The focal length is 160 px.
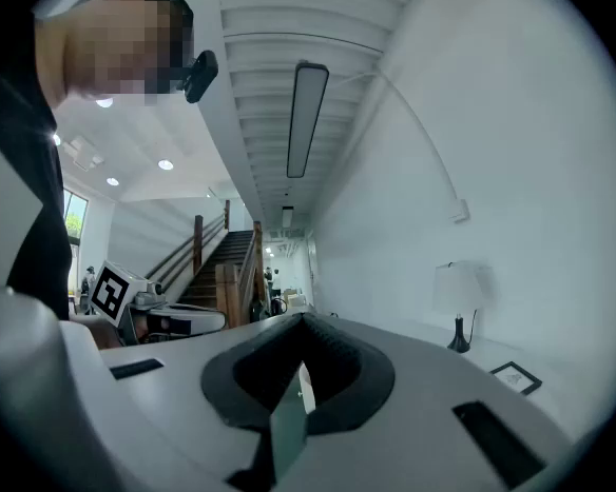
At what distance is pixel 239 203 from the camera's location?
5.231 m

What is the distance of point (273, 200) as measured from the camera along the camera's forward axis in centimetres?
293.8

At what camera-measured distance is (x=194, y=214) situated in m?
3.116

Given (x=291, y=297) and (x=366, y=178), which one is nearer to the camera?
(x=366, y=178)

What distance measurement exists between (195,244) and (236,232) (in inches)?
74.08

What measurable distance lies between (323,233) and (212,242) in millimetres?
2982

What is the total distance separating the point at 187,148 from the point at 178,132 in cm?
51.9

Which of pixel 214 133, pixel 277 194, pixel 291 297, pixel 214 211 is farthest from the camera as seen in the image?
pixel 291 297

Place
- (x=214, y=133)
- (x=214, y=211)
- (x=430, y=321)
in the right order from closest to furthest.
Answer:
(x=430, y=321)
(x=214, y=133)
(x=214, y=211)

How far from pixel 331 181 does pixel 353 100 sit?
44.82 inches

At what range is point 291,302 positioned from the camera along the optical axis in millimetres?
4963

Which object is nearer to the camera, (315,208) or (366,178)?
(366,178)

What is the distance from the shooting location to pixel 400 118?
2.494 ft

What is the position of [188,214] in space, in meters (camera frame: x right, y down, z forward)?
(-2.545, -0.648, 2.845)

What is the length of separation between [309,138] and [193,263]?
10.531 ft

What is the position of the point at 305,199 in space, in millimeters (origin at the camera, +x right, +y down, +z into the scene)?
(-51, -922, 3062)

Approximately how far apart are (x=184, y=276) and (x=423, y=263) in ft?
11.074

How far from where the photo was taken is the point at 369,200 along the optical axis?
1.314 metres

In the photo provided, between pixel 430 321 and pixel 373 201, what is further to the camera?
pixel 373 201

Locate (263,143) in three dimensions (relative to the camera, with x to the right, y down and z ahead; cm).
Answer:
(-49.5, -113.5, 152.6)

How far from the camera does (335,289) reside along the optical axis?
7.944ft

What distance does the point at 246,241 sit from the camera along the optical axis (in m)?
4.227

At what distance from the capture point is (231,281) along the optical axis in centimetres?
119.5
